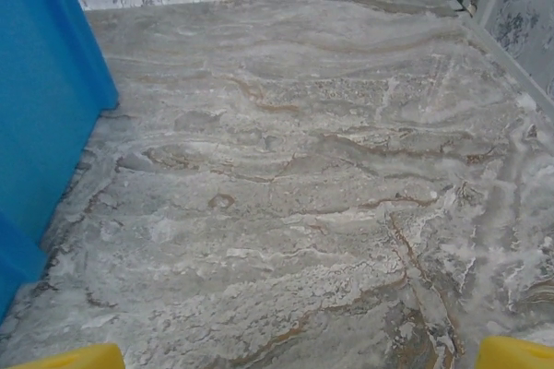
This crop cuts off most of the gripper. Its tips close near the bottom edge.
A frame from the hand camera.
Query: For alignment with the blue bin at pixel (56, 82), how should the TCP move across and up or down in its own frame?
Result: Relative to where the gripper currently aims, the blue bin lies 13.7 cm to the left and 5.7 cm up.
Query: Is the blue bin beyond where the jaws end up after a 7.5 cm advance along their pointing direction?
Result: yes
